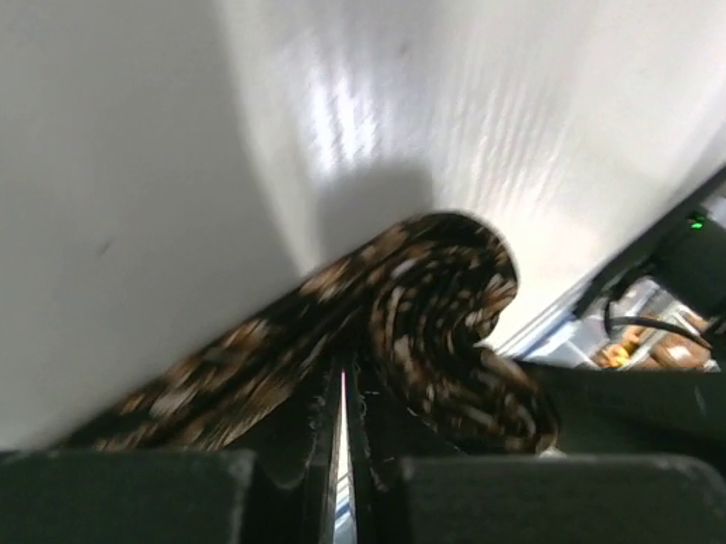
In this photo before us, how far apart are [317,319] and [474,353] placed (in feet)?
0.14

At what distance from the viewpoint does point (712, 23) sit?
189 mm

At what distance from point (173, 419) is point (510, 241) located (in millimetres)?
136

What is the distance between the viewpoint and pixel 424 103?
102mm

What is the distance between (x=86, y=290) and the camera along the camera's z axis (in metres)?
0.08

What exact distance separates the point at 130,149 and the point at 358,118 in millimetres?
40

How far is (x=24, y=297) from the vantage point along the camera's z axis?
0.07 meters

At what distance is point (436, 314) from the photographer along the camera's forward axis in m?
0.13

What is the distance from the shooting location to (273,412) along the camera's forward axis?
9.6 centimetres

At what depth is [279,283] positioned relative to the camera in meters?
0.11

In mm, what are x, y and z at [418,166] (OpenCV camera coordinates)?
(12, -23, 117)

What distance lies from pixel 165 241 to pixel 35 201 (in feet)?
0.07

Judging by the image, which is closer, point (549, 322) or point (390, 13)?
point (390, 13)

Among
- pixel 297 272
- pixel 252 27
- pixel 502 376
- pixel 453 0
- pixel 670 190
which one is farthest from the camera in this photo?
pixel 670 190

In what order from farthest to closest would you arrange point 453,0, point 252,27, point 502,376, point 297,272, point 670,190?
1. point 670,190
2. point 502,376
3. point 297,272
4. point 453,0
5. point 252,27

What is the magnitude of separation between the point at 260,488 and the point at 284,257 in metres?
0.07

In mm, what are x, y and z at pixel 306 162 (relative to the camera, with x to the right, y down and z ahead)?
(-10, -18, 90)

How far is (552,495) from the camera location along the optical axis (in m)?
0.03

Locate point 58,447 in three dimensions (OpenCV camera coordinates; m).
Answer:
(-0.055, 0.031, 0.095)

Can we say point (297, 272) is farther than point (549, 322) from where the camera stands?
No

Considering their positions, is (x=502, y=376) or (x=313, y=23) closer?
(x=313, y=23)

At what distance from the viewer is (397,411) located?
98 mm

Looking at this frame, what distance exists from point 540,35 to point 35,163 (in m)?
0.10
